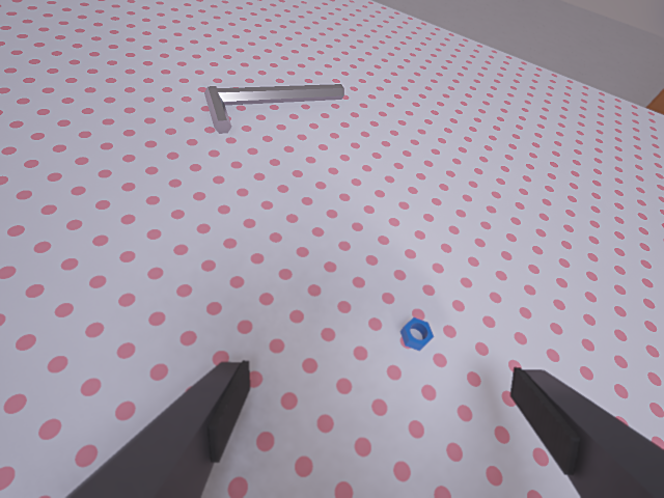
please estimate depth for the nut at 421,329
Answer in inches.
5.2 inches

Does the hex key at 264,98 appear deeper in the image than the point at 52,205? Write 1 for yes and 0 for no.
1

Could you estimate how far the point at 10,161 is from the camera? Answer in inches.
5.9 inches

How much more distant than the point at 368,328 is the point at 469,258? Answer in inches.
1.1 inches

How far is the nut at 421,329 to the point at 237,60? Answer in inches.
7.7 inches

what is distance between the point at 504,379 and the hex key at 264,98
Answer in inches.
7.0 inches

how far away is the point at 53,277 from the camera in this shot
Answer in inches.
4.9 inches

